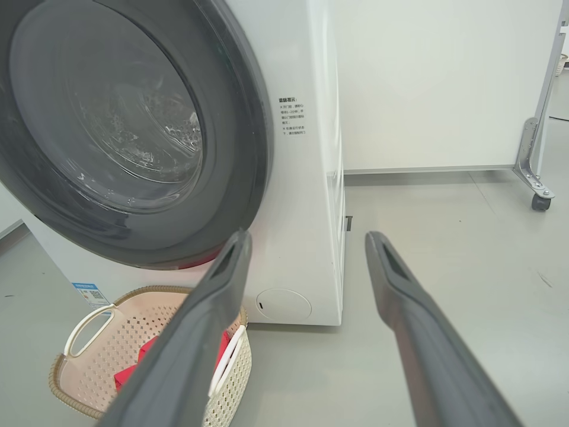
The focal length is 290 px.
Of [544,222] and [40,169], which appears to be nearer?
[40,169]

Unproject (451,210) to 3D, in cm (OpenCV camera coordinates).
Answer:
(52.7, -1.1, 90.4)

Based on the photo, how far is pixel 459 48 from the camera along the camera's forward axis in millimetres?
787

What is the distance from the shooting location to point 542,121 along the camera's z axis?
83.6cm

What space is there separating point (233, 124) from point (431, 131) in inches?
31.26

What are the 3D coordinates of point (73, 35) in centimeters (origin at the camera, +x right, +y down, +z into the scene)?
(-27.1, -22.8, 38.9)

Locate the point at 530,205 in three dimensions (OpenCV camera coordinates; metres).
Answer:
(0.759, -0.027, 0.861)

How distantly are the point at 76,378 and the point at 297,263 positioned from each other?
1.319 feet

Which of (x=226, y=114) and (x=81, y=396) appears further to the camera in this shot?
(x=81, y=396)

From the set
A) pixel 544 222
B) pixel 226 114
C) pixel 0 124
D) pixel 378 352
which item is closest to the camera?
pixel 226 114

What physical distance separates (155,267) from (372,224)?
0.64 metres

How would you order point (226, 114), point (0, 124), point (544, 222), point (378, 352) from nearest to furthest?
point (226, 114) < point (0, 124) < point (378, 352) < point (544, 222)

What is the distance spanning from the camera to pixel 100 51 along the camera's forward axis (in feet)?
1.31

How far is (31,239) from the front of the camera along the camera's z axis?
1.15 m

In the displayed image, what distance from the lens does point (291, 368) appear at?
540 mm

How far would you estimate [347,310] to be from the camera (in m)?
0.64

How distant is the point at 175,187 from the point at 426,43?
0.77 meters

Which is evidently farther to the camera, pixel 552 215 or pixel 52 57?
pixel 552 215

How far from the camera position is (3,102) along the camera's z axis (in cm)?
42.2

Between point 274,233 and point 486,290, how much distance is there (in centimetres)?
51.7

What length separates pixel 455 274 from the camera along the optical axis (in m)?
0.68

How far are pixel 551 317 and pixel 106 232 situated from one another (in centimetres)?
85.0

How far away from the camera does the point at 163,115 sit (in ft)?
1.43
